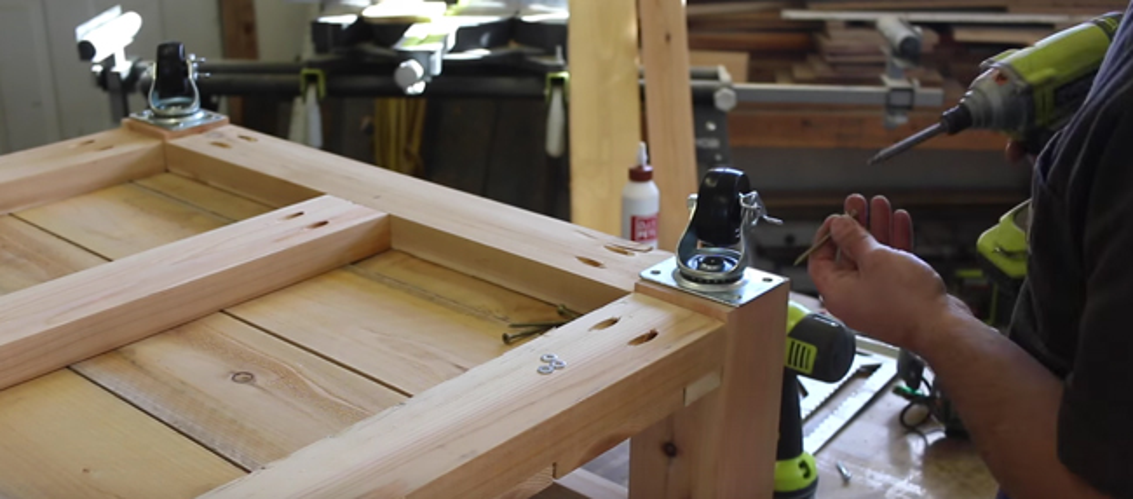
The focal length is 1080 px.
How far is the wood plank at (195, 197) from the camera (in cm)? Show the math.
Edges: (135, 181), (272, 209)
True size ≈ 17.4 cm
Size in pixels = √((272 − 135)² + (209 − 181)²) = 140 px
Depth = focal length × true size ÷ size in pixels = 1080 × 17.4 ÷ 140 = 134.2 cm
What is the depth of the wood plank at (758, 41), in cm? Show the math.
Edges: (688, 40), (812, 42)
True size ≈ 37.7 cm
Size in pixels = √((812 − 688)² + (42 − 40)²) = 124 px
Depth = focal length × true size ÷ size in pixels = 1080 × 37.7 ÷ 124 = 328.4 cm
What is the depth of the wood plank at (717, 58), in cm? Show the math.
Edges: (689, 63), (748, 66)
True size ≈ 17.6 cm
Size in pixels = √((748 − 689)² + (66 − 63)²) = 59 px
Depth = focal length × true size ÷ size in pixels = 1080 × 17.6 ÷ 59 = 322.2 cm
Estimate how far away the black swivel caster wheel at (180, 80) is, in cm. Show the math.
Edges: (130, 117), (225, 117)
True size ≈ 12.8 cm
Size in pixels = 225 − 130 = 95 px
Depth = focal length × true size ÷ size in pixels = 1080 × 12.8 ÷ 95 = 145.5 cm
